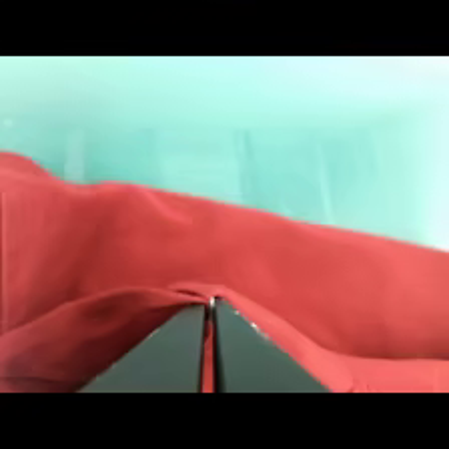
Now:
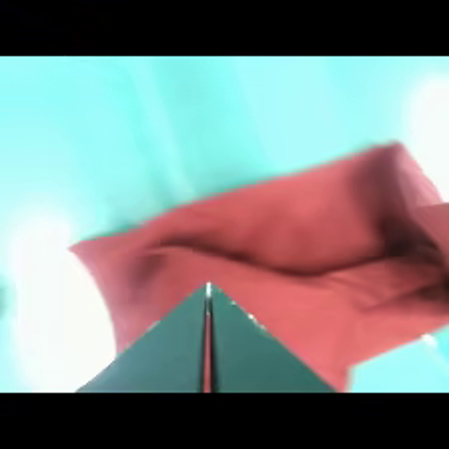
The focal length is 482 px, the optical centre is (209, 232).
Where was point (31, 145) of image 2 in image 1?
out of view
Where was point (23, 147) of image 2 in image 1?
out of view
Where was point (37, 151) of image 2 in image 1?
out of view
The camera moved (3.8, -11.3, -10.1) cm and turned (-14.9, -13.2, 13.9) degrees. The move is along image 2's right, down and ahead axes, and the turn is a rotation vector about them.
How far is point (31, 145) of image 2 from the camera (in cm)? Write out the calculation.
Same point in image 1: out of view, so can't triangulate
Depth by eye ≈ 42.5 cm
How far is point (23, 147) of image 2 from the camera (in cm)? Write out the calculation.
Same point in image 1: out of view, so can't triangulate
Depth by eye ≈ 42.3 cm
